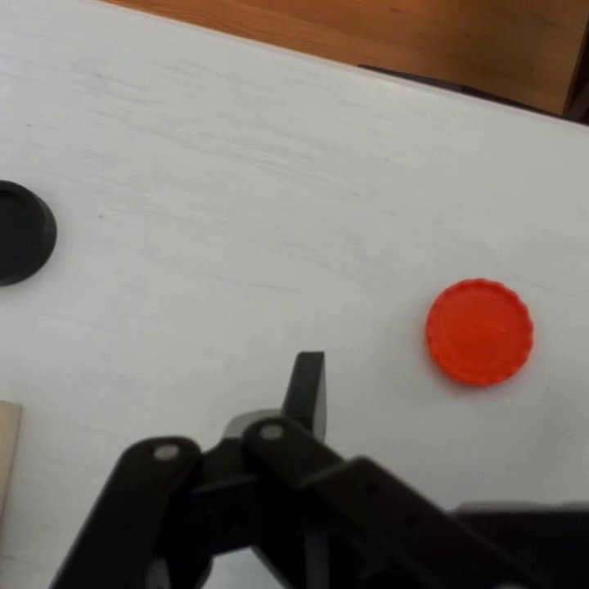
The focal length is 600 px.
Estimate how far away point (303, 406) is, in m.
0.127
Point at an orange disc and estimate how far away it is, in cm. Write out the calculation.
Position in the image: (477, 325)
Edges: (425, 332), (532, 332)
Size in the image = 532 - 425 = 107 px
Actual size ≈ 3.2 cm
Depth = focal length × actual size / size in the image = 600 × 3.2 / 107 = 17.9 cm
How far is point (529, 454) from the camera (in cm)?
17.6
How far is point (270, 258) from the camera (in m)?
0.186
